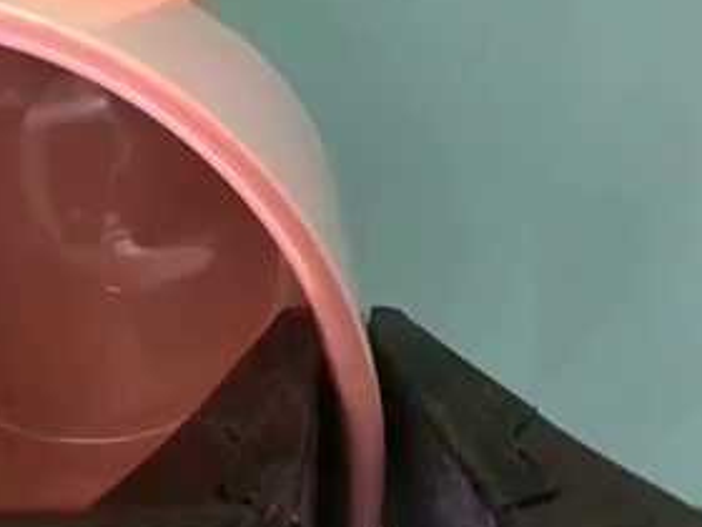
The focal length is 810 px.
What's the z-distance of pixel (457, 46) from the camera?
a: 28.6cm b: 15.4cm
a: 28.6cm
What's the z-distance of pixel (382, 89) from the camera?
a: 18.9cm b: 29.6cm
b: 29.6cm
What's the z-distance of pixel (460, 252) from the camera?
a: 55.1cm b: 30.5cm
b: 30.5cm
What's the z-distance of pixel (582, 219) from the camera?
a: 7.5cm b: 11.8cm c: 29.2cm d: 18.6cm
c: 29.2cm
